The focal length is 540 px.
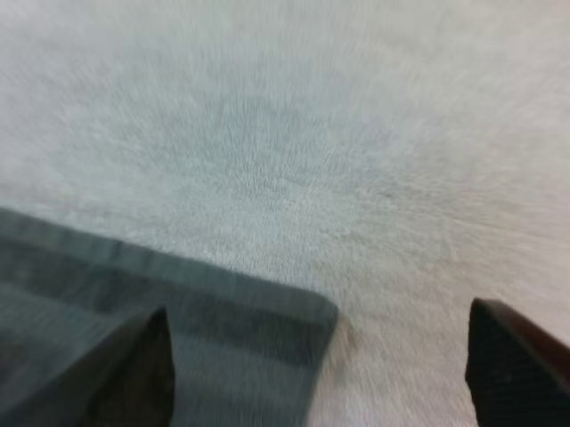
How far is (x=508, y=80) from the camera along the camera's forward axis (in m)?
0.38

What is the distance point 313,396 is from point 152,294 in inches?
4.59

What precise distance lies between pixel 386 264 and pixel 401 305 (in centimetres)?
2.7

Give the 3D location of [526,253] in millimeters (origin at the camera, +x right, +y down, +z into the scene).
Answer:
(150, 20, 347)

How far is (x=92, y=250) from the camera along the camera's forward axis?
1.143ft

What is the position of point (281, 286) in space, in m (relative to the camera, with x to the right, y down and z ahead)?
(-0.006, 0.040, 0.341)

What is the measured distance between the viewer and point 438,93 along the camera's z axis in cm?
37.8

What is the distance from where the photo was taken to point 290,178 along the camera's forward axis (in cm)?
36.1

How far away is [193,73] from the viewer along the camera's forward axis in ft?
1.26

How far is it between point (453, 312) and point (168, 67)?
0.25m

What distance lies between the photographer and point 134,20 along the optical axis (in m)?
0.40

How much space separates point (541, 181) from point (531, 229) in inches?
1.36

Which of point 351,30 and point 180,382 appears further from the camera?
point 351,30

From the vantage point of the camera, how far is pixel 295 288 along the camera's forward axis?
340 millimetres

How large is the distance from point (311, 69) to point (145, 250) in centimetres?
16.9

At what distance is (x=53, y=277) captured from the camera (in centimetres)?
34.3

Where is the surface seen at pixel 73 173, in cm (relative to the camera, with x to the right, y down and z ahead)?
(-14.5, -3.3, 36.4)

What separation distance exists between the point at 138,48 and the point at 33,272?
171 millimetres

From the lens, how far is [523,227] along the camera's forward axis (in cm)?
35.2
